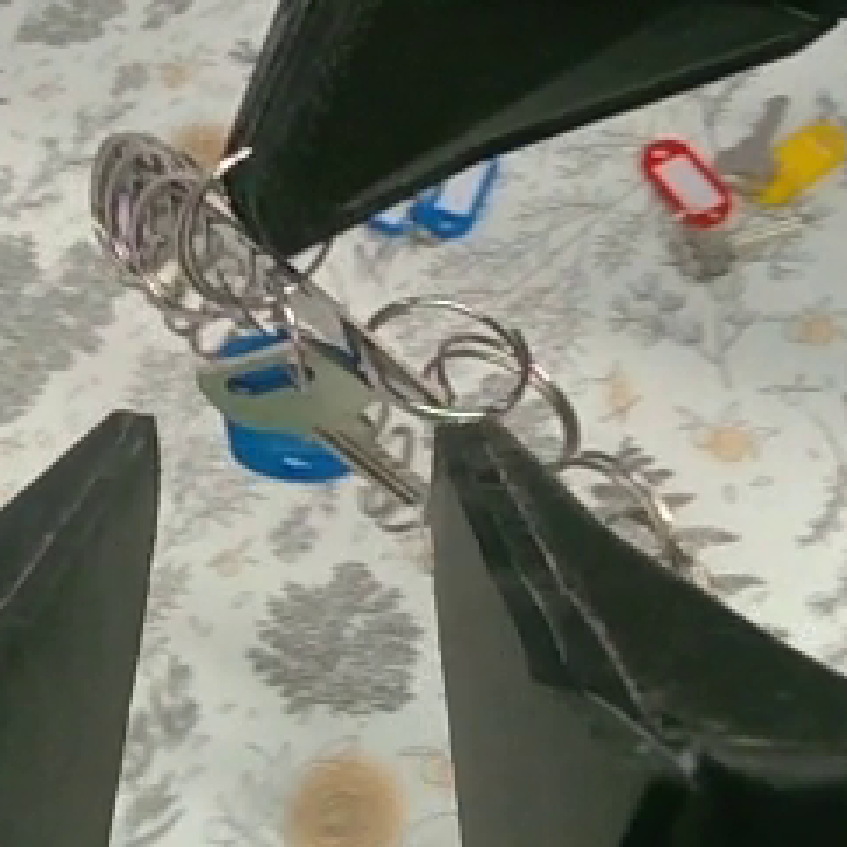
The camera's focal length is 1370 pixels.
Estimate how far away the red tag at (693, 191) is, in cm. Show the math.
True size: about 4.5 cm
Edges: (648, 146), (722, 220)
Size in pixels = sqrt((722 - 648)^2 + (220 - 146)^2) = 105 px
Depth = focal length * true size / size in pixels = 1370 * 4.5 / 105 = 58.7 cm
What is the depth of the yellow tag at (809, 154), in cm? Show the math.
True size: about 4.2 cm
Edges: (761, 189), (841, 132)
Size in pixels = sqrt((841 - 761)^2 + (189 - 132)^2) = 98 px
Depth = focal length * true size / size in pixels = 1370 * 4.2 / 98 = 58.7 cm
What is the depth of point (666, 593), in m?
0.094
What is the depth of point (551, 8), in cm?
17.4
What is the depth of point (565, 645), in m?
0.085
